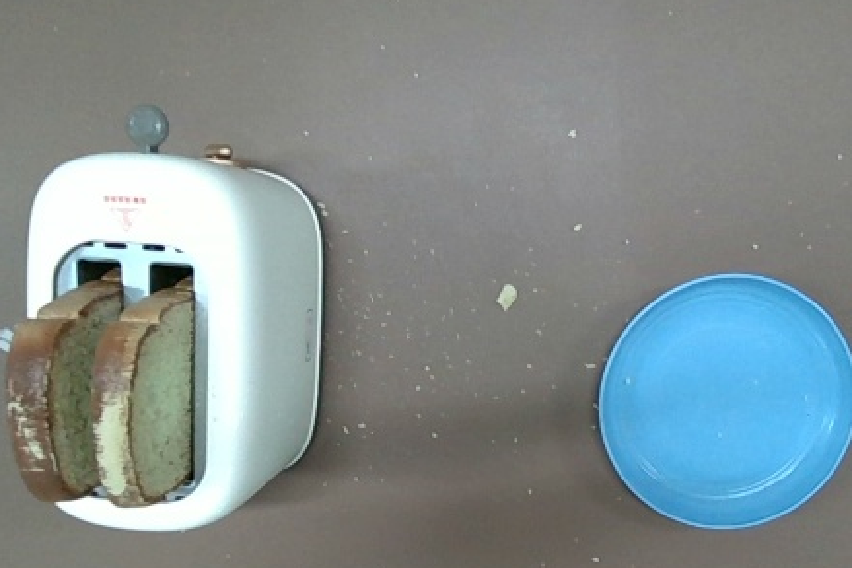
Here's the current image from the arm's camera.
(1) What would the slice at <142, 376> measure tip to tip? (in metres)
Solution: About 0.105 m, I think.
(2) depth check: the slice at <142, 376> vs the blue plate at <730, 380>, which is farther
Solution: It's the blue plate.
